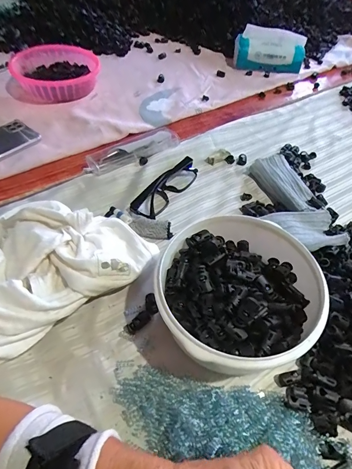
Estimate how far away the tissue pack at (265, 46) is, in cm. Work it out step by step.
Endpoints: (234, 46), (305, 53)
Real size: about 17.4 cm
Size in the image = sqrt((305 - 234)^2 + (53 - 46)^2) = 71 px
Focal length: about 310 px
Distance from the camera = focal length * real size / size in the image = 310 * 17.4 / 71 = 76.0 cm
